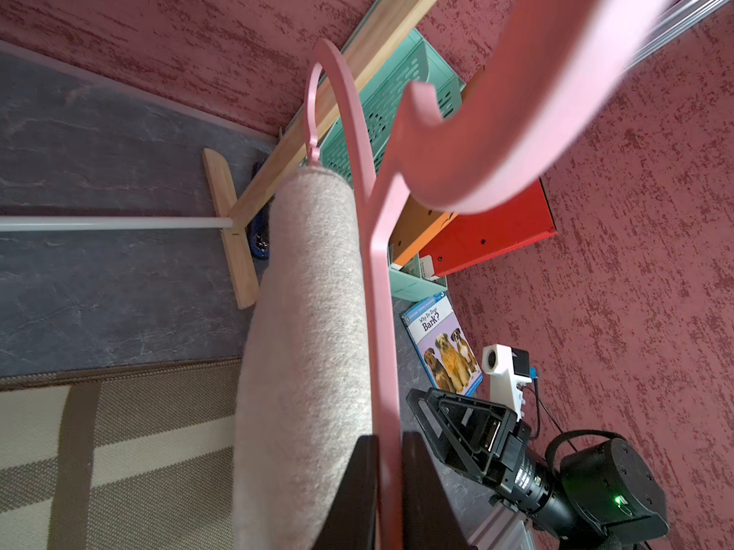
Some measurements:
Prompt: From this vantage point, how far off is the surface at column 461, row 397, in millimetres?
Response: The depth is 309 millimetres.

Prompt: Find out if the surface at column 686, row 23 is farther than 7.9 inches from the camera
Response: yes

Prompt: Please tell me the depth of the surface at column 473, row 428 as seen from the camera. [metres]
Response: 0.323 metres from the camera.

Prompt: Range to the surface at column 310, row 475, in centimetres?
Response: About 15.3 centimetres.

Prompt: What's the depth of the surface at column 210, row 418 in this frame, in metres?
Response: Maybe 0.367 metres.

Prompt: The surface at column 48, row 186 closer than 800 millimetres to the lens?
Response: yes

